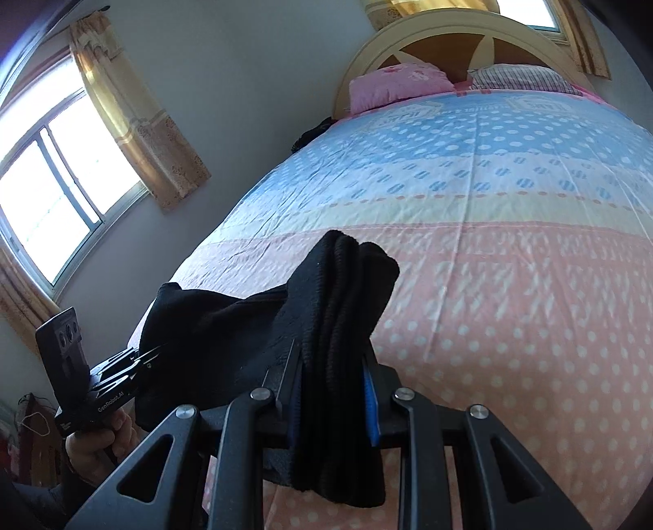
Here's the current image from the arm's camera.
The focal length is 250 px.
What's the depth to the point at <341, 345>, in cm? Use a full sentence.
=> From the lens, the point at <341, 345> is about 10.4 centimetres away.
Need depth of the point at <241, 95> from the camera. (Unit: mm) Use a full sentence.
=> The camera sees the point at <241, 95> at a depth of 1502 millimetres.
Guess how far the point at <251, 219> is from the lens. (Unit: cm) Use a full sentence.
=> In camera coordinates, the point at <251, 219> has a depth of 63.9 centimetres.
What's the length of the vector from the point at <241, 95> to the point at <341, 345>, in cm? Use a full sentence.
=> A string stretched from the point at <241, 95> to the point at <341, 345> would measure 217.1 centimetres.
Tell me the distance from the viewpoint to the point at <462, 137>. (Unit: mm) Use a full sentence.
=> In this image, the depth of the point at <462, 137> is roughly 471 millimetres.
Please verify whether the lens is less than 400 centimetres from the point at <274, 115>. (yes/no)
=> Yes.
